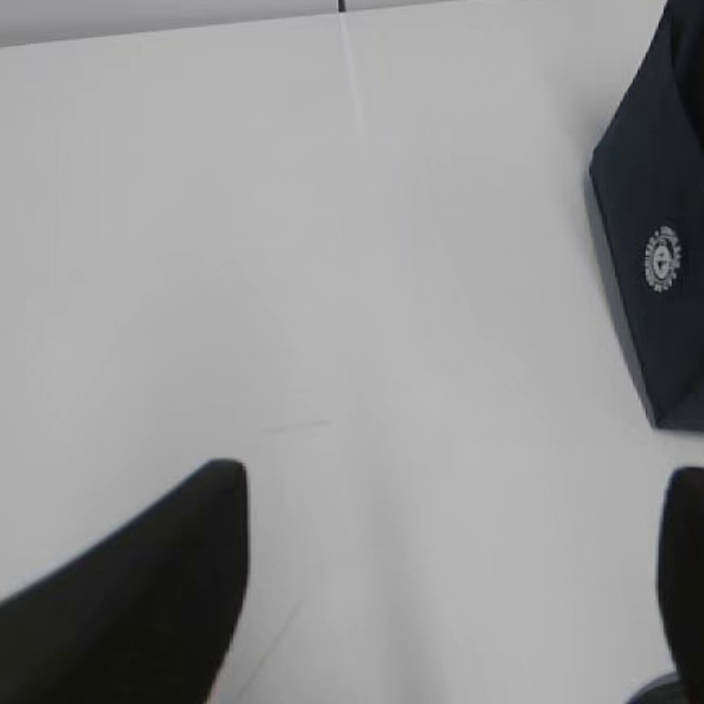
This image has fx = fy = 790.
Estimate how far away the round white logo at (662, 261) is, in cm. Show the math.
Real span: about 3.4 cm
Edge pixels: (662, 227), (662, 292)
Apparent span = 292 - 227 = 65 px
Depth = focal length * real span / apparent span = 790 * 3.4 / 65 = 41.3 cm
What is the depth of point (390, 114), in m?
0.611
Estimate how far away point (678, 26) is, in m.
0.432
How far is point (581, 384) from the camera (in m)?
0.438
